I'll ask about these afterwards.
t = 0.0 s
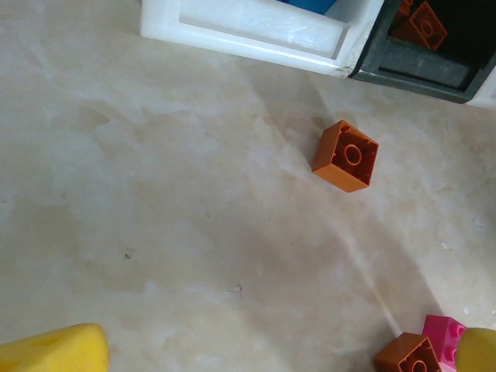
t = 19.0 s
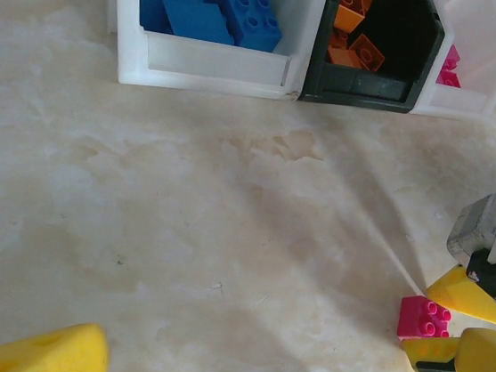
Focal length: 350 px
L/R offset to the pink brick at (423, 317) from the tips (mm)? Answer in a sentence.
Measured sideways from the fingers, the position of the pink brick at (423, 317) is 106 mm right.
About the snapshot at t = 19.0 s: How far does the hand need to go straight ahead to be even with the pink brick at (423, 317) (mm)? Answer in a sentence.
Only counting the approach direction, the pink brick at (423, 317) is forward of the fingertip plane by 132 mm.
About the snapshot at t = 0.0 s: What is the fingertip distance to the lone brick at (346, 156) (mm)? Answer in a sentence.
The gap between the jaw tips and the lone brick at (346, 156) is about 151 mm.
